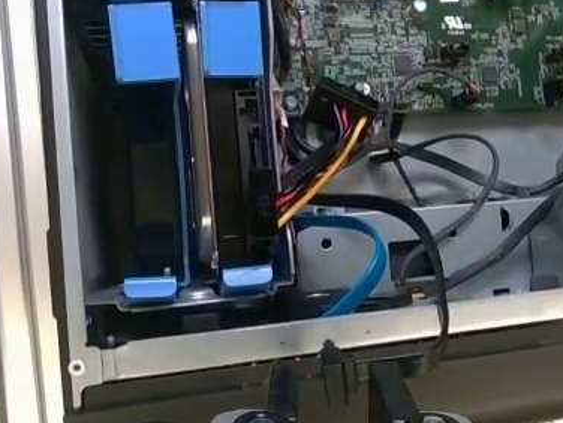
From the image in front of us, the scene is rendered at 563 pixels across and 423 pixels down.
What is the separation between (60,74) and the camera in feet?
0.59

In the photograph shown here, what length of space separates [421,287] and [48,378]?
222 mm

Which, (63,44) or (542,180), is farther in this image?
(542,180)

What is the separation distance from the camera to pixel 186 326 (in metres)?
0.19

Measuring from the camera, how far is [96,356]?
0.587 feet

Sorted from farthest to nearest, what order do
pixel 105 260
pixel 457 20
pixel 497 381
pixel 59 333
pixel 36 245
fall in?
pixel 457 20 > pixel 36 245 > pixel 105 260 > pixel 497 381 > pixel 59 333

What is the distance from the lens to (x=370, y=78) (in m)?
0.36

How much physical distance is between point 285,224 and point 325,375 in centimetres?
5.8

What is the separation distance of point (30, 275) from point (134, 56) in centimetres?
19.5

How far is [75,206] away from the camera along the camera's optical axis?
0.18m

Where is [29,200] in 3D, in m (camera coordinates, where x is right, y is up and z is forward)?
(-0.146, 0.007, 0.345)

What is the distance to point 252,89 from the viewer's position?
20.9cm

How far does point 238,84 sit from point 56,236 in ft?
0.26

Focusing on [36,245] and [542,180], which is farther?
[542,180]

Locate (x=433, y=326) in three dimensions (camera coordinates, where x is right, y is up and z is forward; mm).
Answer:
(51, -39, 199)

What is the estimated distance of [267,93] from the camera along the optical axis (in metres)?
0.21

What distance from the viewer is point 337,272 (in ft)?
0.87
